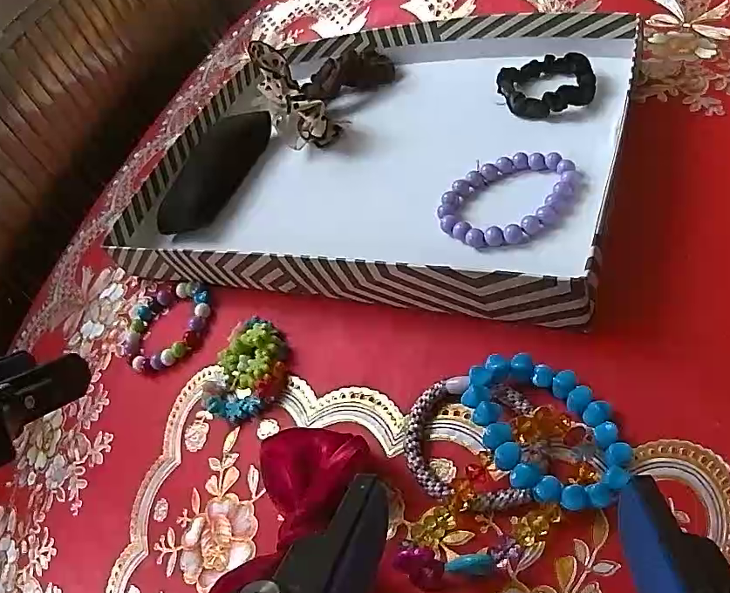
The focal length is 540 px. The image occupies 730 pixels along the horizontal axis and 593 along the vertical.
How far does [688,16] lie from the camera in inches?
12.62

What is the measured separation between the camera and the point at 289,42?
0.524 metres

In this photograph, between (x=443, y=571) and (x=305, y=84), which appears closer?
(x=443, y=571)

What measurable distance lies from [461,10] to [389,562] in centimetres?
43.0

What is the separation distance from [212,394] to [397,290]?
0.363 ft

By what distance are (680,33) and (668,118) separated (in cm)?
11.6

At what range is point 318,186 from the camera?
34.2 centimetres

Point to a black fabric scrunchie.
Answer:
(546, 84)

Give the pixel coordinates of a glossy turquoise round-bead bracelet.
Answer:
[546,432]

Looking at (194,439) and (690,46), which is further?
(690,46)

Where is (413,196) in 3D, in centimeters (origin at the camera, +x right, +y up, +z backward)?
(2.6, 5.6, -29.9)

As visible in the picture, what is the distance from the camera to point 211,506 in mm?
241

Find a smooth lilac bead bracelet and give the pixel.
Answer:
(507, 201)

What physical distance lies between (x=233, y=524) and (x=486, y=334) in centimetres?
14.5

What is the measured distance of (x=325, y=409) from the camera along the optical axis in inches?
9.58

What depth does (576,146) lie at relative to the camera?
0.274 metres

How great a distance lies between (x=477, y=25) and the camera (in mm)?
346

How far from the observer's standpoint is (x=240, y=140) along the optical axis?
38.3 centimetres

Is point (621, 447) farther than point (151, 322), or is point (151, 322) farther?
point (151, 322)

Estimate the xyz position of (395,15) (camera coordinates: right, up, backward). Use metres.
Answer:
(0.015, 0.262, -0.454)

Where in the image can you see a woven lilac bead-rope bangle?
(434, 450)
